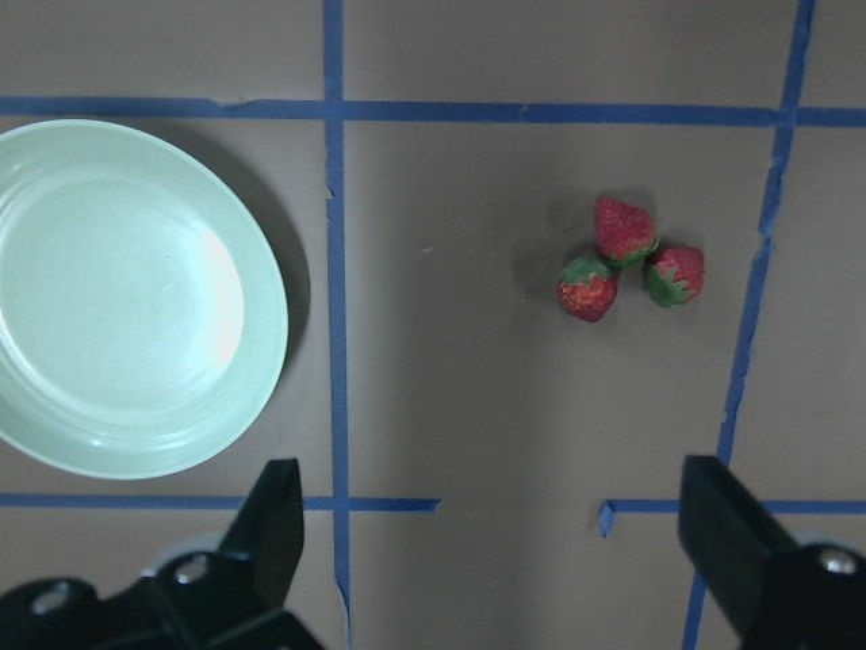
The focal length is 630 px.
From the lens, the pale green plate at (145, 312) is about 35.9 cm away.
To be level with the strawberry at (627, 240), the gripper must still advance 18.0 cm.
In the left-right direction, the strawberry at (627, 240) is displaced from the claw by 7.9 cm to the right.
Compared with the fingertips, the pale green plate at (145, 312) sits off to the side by 18.5 cm to the left.
